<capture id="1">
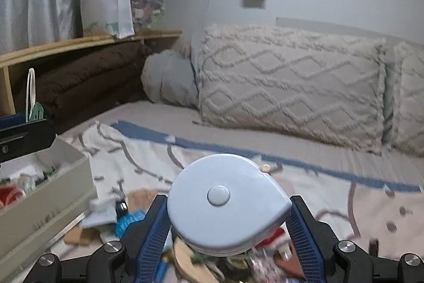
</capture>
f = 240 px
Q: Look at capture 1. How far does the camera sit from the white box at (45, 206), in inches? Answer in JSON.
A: {"result_in": 11}
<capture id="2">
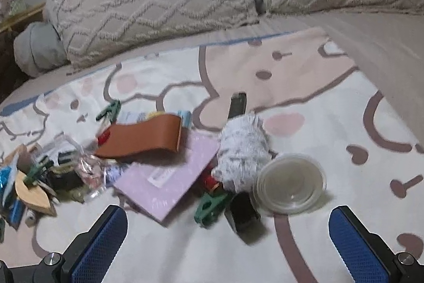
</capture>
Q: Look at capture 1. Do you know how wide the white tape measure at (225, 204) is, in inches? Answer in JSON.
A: {"result_in": 2}
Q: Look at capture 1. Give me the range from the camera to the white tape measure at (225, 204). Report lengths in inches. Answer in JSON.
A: {"result_in": 4}
